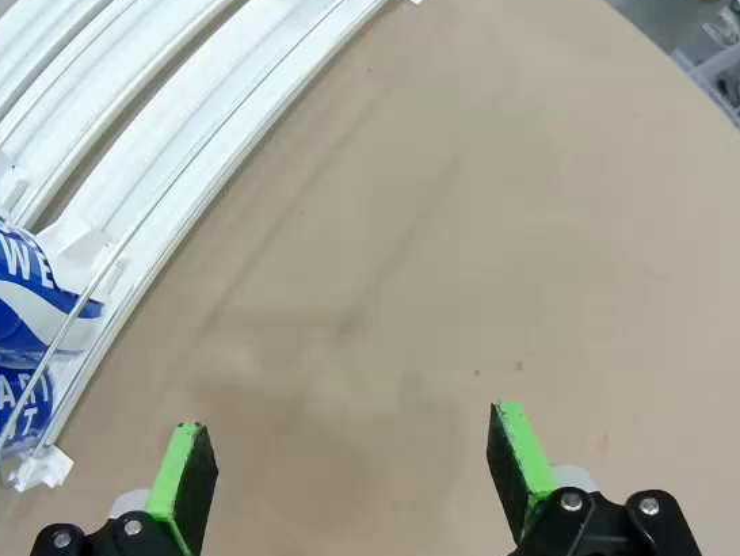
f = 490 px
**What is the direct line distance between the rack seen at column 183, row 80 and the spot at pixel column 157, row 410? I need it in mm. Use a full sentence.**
Measured in 3D, the distance from the rack seen at column 183, row 80 to the spot at pixel column 157, row 410 is 179 millimetres.

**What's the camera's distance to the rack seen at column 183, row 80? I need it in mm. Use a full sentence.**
Looking through the camera, the rack seen at column 183, row 80 is about 249 millimetres away.

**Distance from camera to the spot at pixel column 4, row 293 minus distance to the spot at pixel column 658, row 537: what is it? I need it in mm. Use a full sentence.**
Seen from the camera, the spot at pixel column 4, row 293 lies further off than the spot at pixel column 658, row 537 by about 41 millimetres.

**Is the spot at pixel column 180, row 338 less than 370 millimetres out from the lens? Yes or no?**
Yes.

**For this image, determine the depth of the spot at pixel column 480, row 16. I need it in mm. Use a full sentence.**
From where the picture was taken, the spot at pixel column 480, row 16 is about 301 millimetres away.

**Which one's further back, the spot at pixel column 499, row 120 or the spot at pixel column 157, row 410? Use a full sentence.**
As for the spot at pixel column 499, row 120 and the spot at pixel column 157, row 410, the farther away is the spot at pixel column 499, row 120.

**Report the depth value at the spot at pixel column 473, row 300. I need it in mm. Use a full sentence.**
The estimated depth of the spot at pixel column 473, row 300 from the camera is 267 millimetres.

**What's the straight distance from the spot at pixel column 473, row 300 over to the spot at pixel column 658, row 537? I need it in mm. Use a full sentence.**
The vector from the spot at pixel column 473, row 300 to the spot at pixel column 658, row 537 has a length of 188 millimetres.

